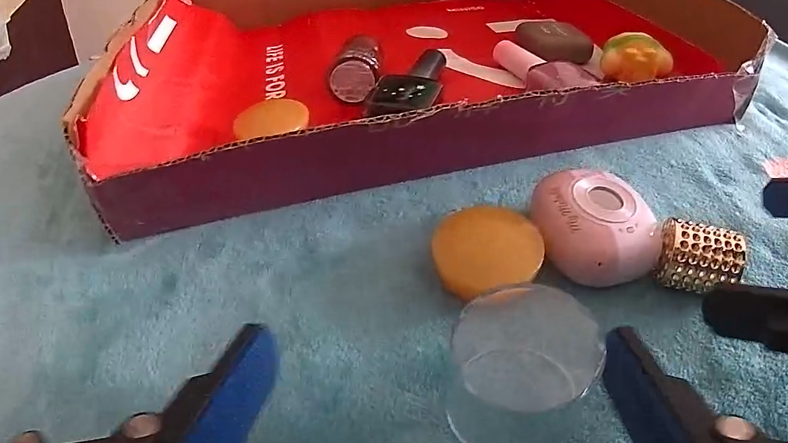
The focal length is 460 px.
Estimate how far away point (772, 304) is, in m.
0.102
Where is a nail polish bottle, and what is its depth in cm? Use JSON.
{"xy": [404, 94], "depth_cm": 21.4}
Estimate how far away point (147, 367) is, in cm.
12.6
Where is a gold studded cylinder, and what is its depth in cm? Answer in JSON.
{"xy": [701, 255], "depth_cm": 13.9}
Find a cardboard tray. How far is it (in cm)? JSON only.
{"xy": [410, 167], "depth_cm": 19.3}
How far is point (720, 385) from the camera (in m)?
0.121
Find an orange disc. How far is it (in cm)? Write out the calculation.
Pixel: (488, 251)
Edge pixels: (433, 264), (539, 232)
Span in the image = √((539 − 433)² + (264 − 232)²) = 111 px
True span ≈ 3.8 cm
Depth = focal length × true span ÷ span in the image = 460 × 3.8 ÷ 111 = 15.7 cm
